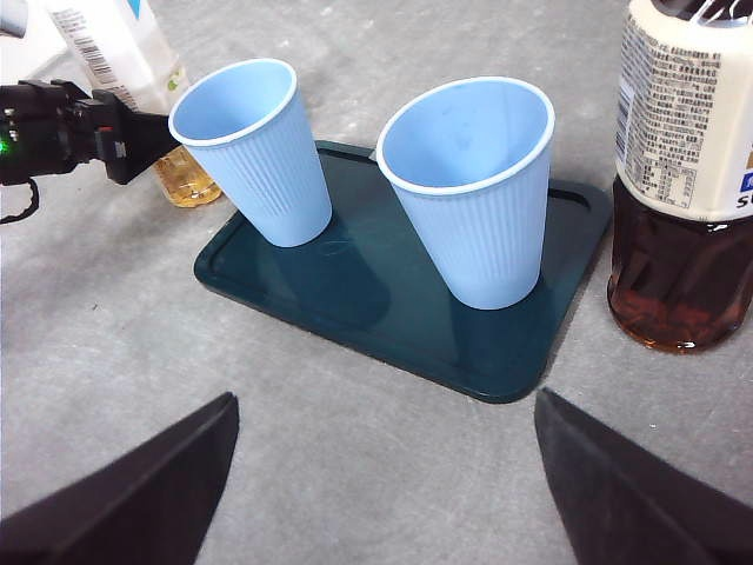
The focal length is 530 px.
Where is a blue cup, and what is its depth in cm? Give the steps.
Pixel: (260, 100)
Edges: (223, 68), (271, 243)
Span in the image = sqrt((271 - 223)^2 + (243 - 68)^2) = 181 px
Physical span: about 11.9 cm
Depth = focal length * physical span / span in the image = 530 * 11.9 / 181 = 34.8 cm
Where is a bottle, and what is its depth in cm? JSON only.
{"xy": [680, 281], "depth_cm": 23.0}
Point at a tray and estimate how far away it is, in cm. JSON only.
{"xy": [365, 287], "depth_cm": 34.6}
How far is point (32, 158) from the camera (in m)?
0.340
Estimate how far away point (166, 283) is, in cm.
40.8
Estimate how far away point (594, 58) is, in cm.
42.9
